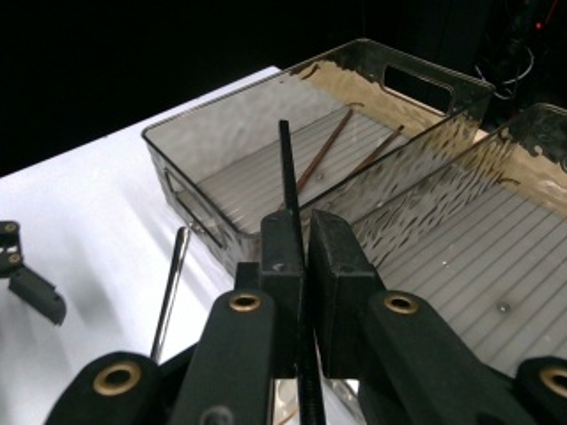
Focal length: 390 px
- Which one is closer to the lens, the point at [341, 342] or the point at [27, 296], in this image? Tell me briefly.
- Going with the point at [341, 342].
- Which one is closer to the lens, the point at [344, 342] or the point at [530, 324], in this image? Tell me briefly.
- Going with the point at [344, 342].
- Which one is closer to the lens, the point at [123, 107] or the point at [493, 87], in this image? Tell me briefly.
- Going with the point at [493, 87].
- Judging from the image, how far is the point at [123, 107] from the point at [27, 296]? A rough figure will do. Tell me briefly.
- About 75 centimeters, straight-line.
